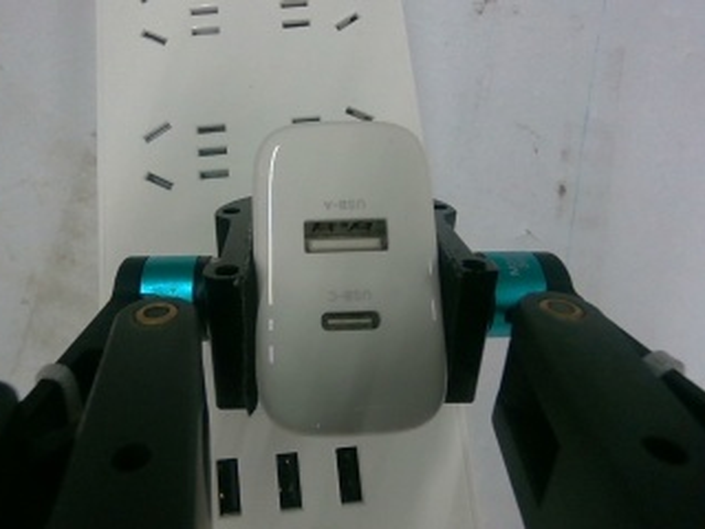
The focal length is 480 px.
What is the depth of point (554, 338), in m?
0.070
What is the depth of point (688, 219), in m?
0.153
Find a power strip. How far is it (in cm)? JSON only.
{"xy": [223, 71], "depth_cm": 13.0}
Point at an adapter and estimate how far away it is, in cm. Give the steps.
Location: (349, 314)
Edge pixels: (346, 123), (352, 432)
Size in pixels = sqrt((352 - 346)^2 + (432 - 123)^2) = 309 px
True size ≈ 5.9 cm
Distance from the camera = focal length * true size / size in pixels = 480 * 5.9 / 309 = 9.2 cm
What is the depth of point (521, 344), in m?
0.075
